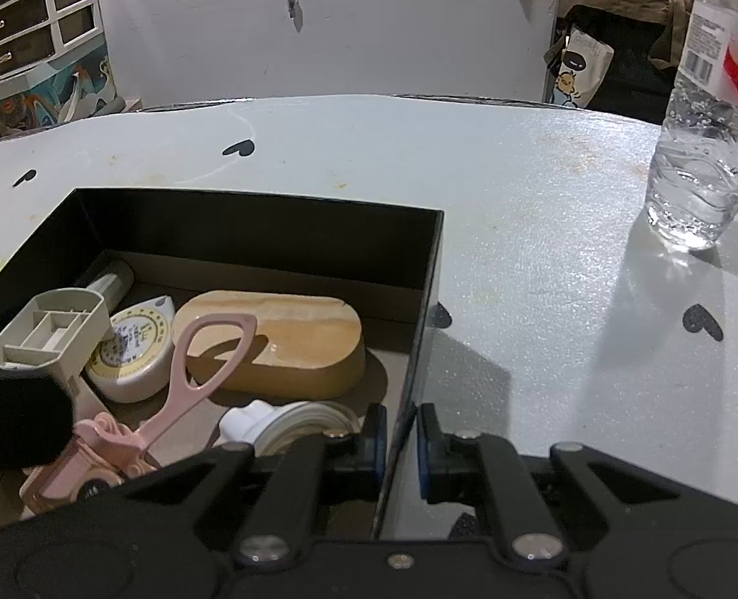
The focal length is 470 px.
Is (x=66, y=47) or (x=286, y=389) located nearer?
(x=286, y=389)

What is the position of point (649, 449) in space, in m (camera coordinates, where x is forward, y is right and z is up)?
(0.162, 0.116, -0.064)

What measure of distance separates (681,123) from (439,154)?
16.9cm

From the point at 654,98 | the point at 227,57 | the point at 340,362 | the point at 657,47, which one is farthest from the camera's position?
the point at 227,57

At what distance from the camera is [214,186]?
314 millimetres

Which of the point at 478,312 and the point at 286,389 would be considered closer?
the point at 286,389

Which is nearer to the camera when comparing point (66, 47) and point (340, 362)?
point (340, 362)

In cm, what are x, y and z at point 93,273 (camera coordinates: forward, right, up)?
(22.7, -15.3, 1.4)

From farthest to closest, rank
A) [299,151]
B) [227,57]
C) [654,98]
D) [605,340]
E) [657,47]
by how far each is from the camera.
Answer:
[227,57] → [654,98] → [657,47] → [299,151] → [605,340]

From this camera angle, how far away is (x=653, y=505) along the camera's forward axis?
0.06 m

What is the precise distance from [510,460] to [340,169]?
0.27m

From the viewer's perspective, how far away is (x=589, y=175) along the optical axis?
29.9 cm

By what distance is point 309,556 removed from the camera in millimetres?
54

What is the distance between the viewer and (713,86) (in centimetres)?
17.4

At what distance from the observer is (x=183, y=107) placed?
1.367 ft

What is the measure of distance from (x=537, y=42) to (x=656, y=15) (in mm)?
275

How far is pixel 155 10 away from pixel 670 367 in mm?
1213

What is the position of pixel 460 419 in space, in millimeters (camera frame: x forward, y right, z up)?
(183, 37, -49)

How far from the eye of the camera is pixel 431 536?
146mm

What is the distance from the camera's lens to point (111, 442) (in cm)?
13.3

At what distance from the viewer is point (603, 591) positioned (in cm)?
4.3

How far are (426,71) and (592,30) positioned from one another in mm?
376

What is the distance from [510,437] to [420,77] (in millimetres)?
953
